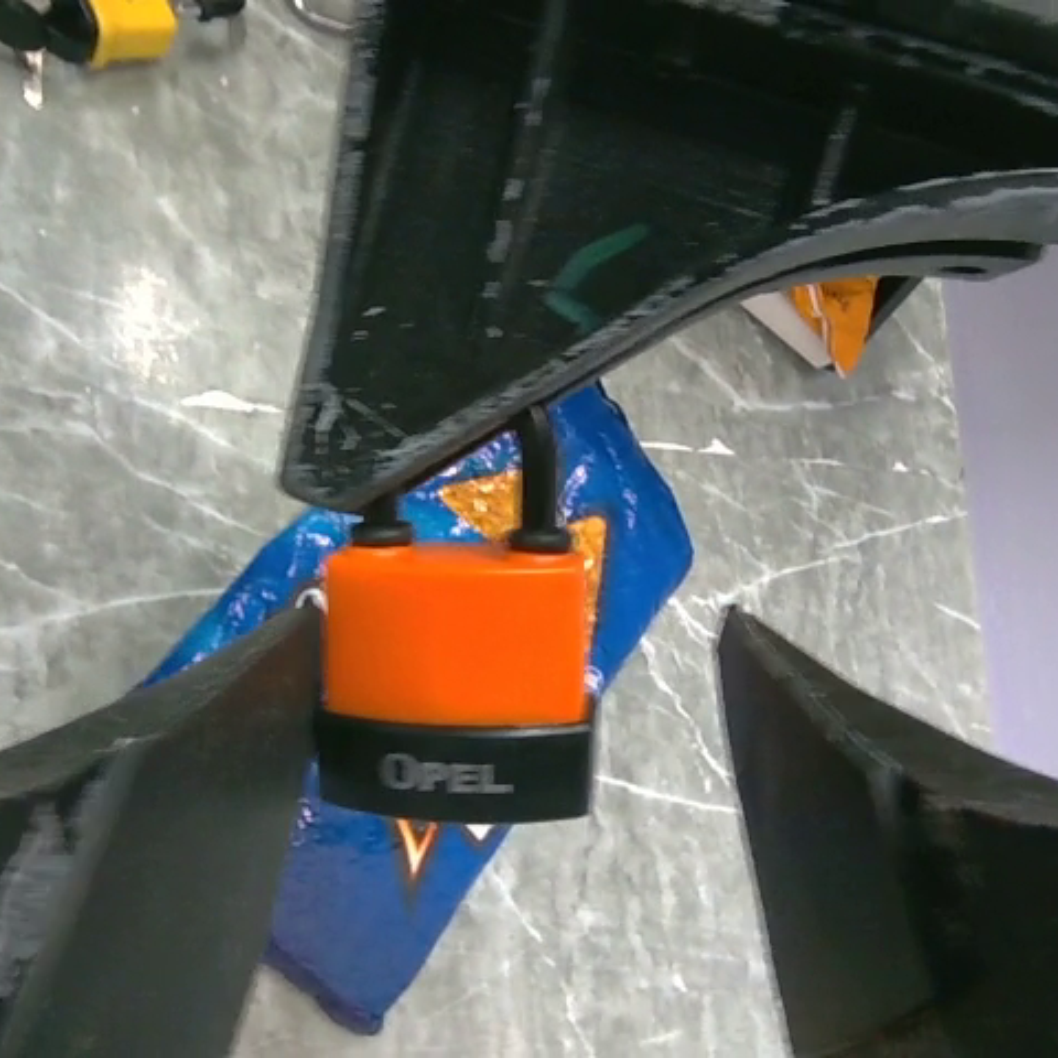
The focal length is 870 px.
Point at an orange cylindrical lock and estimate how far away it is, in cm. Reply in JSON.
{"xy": [455, 717], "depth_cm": 13.1}
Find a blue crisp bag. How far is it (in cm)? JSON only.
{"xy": [371, 893], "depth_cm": 34.3}
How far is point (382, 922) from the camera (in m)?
0.347
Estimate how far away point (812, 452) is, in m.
0.595
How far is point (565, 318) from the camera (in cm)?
12.1
